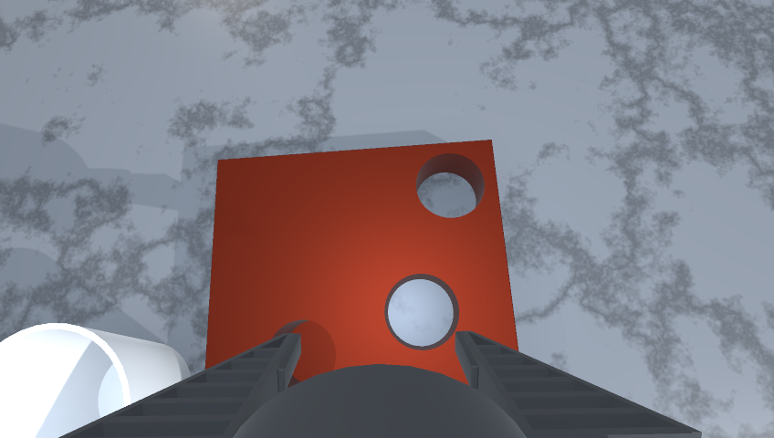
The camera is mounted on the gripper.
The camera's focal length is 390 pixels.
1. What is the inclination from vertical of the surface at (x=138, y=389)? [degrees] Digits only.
10
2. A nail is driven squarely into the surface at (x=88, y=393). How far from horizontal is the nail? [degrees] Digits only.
11
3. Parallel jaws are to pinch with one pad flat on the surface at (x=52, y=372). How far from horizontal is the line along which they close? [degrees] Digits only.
11
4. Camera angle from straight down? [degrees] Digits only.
15
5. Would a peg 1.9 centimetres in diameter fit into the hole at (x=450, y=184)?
Yes.
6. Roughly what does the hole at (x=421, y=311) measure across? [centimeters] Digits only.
4.3
